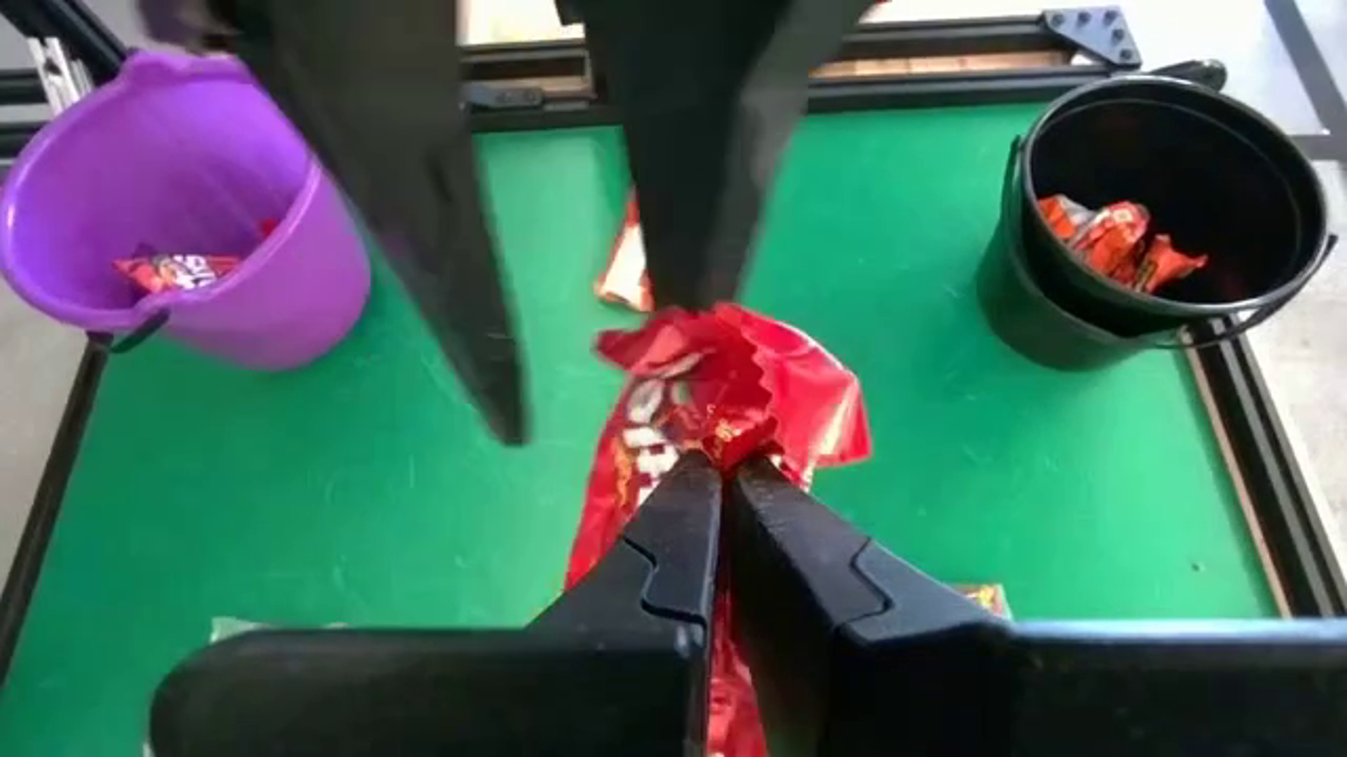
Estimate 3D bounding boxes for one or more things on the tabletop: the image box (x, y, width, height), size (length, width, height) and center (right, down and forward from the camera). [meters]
- black bucket: [979, 76, 355, 292], [0.149, 0.145, 0.117], [0.259, -0.077, 0.403] m

